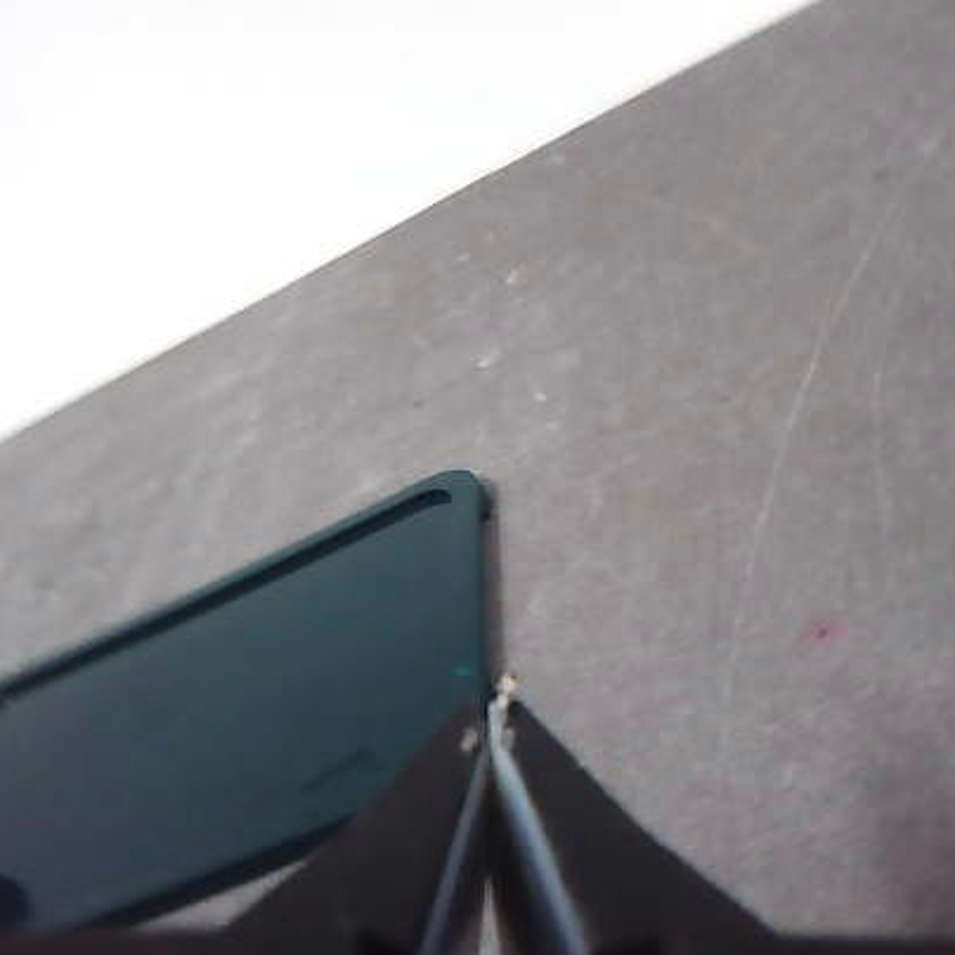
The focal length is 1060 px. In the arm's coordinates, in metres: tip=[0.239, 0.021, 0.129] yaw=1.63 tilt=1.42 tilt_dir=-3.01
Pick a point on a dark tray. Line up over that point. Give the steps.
Dark tray: at (213, 764)
Where the gripper would land: below the picture
Gap right in the picture ≈ -0.158 m
Gap up in the picture ≈ 0.176 m
Picture right, in the arm's axes = (cos(yaw), sin(yaw)) = (cos(1.63), sin(1.63)) = (-0.059, 0.998)
Picture up, in the arm's axes = (-sin(yaw), cos(yaw)) = (-0.998, -0.059)
Move = gap right × picture right + gap up × picture up = -0.158 × (-0.059, 0.998) + 0.176 × (-0.998, -0.059) = (-0.166, -0.168) m
Target = tip + move = (0.239, 0.021) + (-0.166, -0.168) = (0.073, -0.147) m
Distance to move = √((-0.166)² + (-0.168)²) = 0.236 m
Already lined up (within 0.02 m)? 0.236 ≥ 0.02, so no
